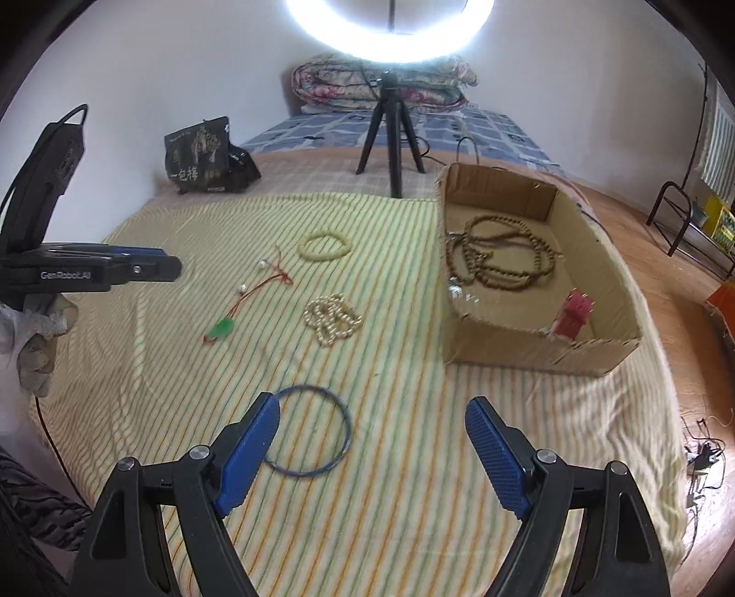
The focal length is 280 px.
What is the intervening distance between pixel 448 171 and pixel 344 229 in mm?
154

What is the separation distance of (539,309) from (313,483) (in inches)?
9.52

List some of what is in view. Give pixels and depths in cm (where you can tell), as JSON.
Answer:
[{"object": "cardboard box", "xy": [533, 354], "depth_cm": 17.0}, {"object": "pale yellow bangle", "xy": [325, 247]}, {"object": "thin blue ring", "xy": [316, 430]}, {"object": "brown bead necklace", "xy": [500, 256]}, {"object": "pearl strand", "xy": [333, 318]}, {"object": "black tripod", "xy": [393, 133], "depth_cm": 33.4}]

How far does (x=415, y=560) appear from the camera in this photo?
0.13 m

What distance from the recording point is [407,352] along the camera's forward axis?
220mm

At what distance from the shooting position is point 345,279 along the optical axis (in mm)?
272

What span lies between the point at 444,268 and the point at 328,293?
0.12m

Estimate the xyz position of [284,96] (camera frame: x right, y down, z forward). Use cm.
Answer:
(-36.8, -95.8, 89.0)

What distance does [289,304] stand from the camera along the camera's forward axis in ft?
0.84

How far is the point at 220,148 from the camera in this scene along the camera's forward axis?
0.37 metres

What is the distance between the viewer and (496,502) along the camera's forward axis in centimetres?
14.3

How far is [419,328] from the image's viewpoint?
0.767 ft

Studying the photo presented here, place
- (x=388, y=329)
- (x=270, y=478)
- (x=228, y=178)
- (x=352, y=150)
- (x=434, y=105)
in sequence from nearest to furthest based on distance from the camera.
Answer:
(x=270, y=478)
(x=388, y=329)
(x=228, y=178)
(x=352, y=150)
(x=434, y=105)

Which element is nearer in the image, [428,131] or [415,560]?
[415,560]

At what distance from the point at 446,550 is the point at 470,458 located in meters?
0.07

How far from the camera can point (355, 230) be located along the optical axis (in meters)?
0.33

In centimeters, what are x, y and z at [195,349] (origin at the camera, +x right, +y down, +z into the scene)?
(-16.4, 2.8, 22.8)

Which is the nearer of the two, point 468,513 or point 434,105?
point 468,513
